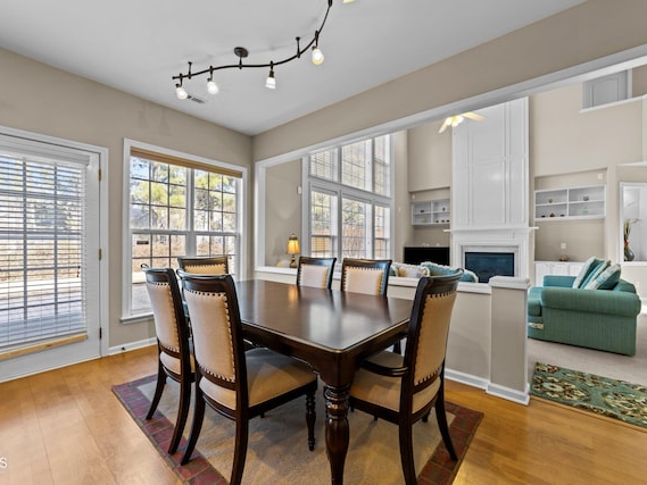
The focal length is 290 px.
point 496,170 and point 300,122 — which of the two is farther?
point 496,170

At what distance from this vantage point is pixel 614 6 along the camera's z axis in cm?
171

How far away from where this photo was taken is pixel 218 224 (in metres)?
4.05

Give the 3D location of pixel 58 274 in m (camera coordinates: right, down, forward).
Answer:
(-2.44, 0.30, 2.79)

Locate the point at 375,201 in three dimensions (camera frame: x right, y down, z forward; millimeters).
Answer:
(1238, -953, 6813)

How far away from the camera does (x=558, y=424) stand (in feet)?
6.11

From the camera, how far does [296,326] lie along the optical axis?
4.81 ft

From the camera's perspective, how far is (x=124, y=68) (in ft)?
9.00

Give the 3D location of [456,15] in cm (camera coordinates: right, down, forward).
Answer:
(93, -158, 200)

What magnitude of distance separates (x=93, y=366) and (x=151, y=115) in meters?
2.67

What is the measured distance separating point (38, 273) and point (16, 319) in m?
0.41

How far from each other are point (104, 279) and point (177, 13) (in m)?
2.50

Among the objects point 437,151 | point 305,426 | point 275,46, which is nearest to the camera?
point 305,426

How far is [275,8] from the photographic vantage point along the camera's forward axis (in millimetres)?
2010

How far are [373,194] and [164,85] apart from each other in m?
4.61

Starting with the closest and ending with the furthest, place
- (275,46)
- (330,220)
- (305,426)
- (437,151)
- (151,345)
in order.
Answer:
(305,426) < (275,46) < (151,345) < (330,220) < (437,151)

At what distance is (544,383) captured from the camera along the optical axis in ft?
7.84

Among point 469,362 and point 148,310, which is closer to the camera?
point 469,362

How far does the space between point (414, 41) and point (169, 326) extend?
8.81ft

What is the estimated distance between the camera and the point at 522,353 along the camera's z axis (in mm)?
2111

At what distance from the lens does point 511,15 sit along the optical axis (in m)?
1.96

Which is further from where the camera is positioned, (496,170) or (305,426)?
(496,170)

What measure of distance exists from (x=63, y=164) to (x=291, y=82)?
2.28m
